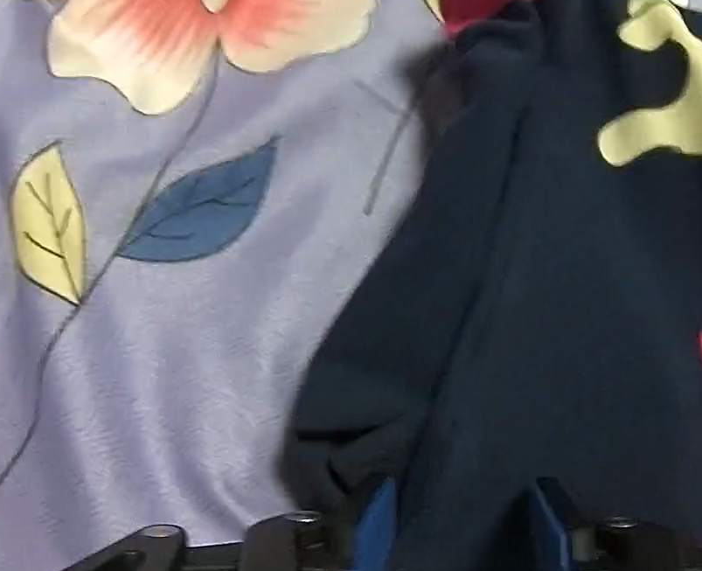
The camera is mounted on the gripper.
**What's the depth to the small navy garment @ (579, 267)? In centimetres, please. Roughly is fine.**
About 17 centimetres

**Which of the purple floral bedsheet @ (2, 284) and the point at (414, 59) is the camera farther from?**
The point at (414, 59)

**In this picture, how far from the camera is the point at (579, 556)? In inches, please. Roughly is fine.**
About 4 inches

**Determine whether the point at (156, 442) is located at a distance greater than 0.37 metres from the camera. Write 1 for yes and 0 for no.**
0

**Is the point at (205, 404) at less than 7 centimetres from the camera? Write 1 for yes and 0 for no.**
0

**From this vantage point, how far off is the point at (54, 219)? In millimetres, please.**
About 172 millimetres

